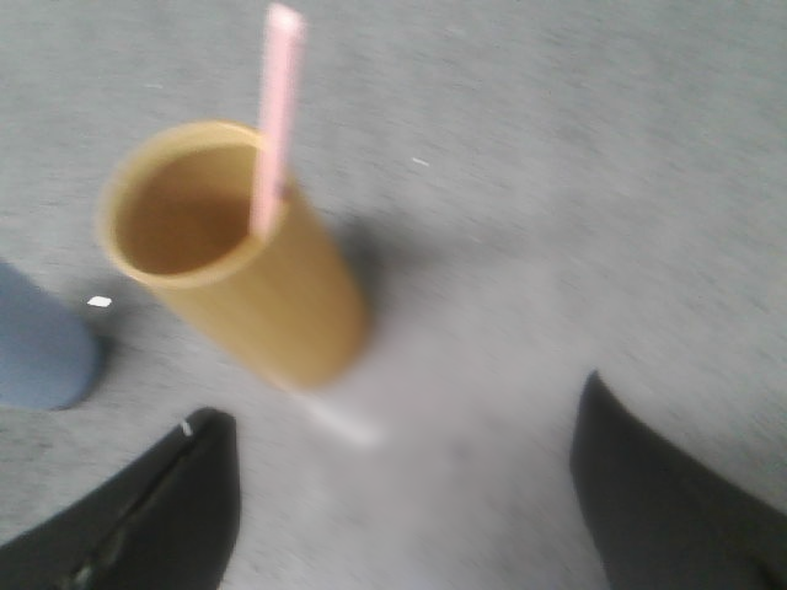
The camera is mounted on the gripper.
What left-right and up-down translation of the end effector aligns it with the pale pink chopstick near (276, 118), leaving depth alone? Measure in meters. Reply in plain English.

Needs 0.042 m left and 0.050 m up to point at the pale pink chopstick near (276, 118).

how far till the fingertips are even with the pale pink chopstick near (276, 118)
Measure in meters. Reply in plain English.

That'd be 0.114 m.

